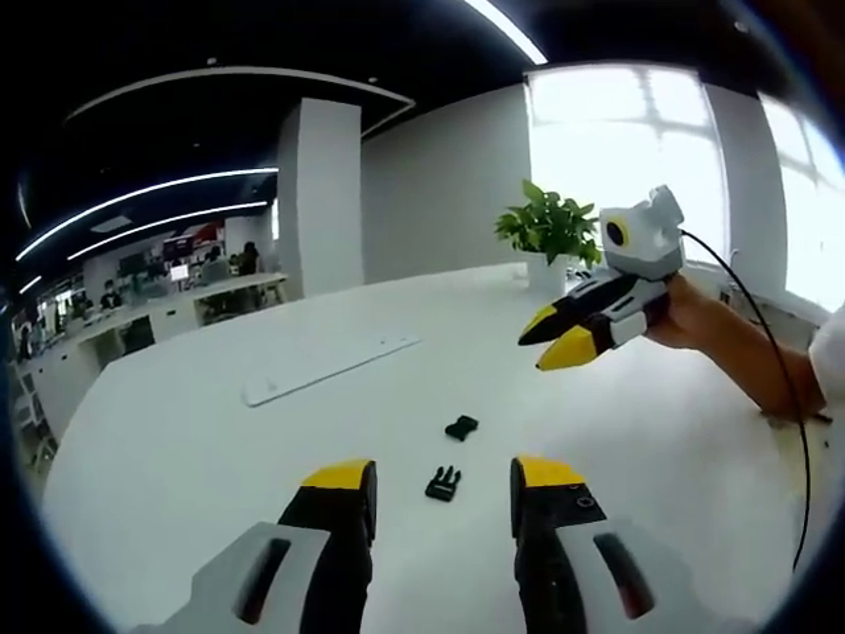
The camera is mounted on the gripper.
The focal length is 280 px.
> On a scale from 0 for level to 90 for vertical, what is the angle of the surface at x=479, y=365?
0°.
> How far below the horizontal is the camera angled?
16°.
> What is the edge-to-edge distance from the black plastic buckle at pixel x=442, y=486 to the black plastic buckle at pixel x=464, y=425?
1.6 inches.
